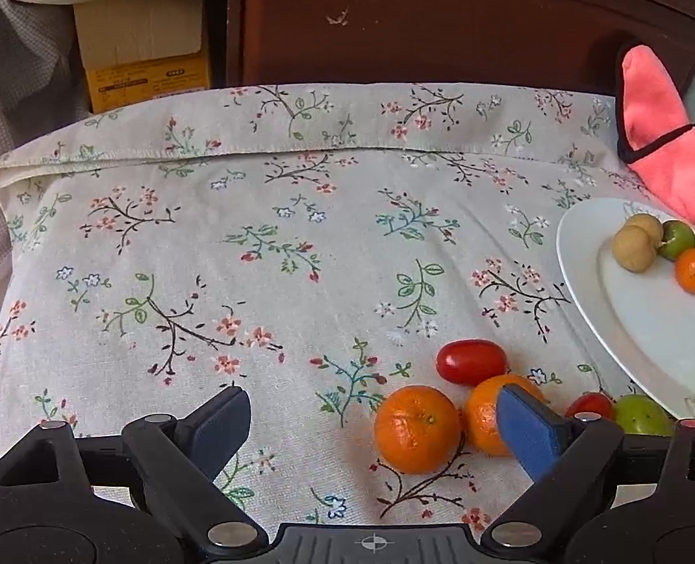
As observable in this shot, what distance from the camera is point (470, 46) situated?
0.328 metres

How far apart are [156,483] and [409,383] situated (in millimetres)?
142

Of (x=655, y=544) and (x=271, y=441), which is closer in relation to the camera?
(x=655, y=544)

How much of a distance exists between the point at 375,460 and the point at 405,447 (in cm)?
2.0

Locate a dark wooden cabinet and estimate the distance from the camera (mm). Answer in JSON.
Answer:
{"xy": [440, 2], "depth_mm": 297}

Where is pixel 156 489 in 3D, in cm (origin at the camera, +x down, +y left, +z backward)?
(3.6, 3.4, -7.5)

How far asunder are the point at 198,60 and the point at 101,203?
0.238 m

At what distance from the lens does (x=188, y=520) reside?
65 mm

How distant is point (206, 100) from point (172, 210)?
8.5 centimetres

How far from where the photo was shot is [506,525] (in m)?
0.060

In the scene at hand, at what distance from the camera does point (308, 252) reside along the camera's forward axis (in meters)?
0.247

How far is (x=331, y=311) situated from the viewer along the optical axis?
0.747ft

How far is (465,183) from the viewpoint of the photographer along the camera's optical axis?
0.310 metres

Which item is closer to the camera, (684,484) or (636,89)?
(684,484)

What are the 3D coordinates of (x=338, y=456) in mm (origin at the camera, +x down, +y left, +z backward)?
(67, 4, -179)

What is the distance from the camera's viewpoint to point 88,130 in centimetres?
27.9

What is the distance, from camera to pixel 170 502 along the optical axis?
71 mm

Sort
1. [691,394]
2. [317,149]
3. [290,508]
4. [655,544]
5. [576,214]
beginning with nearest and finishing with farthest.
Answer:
[655,544] → [290,508] → [691,394] → [576,214] → [317,149]
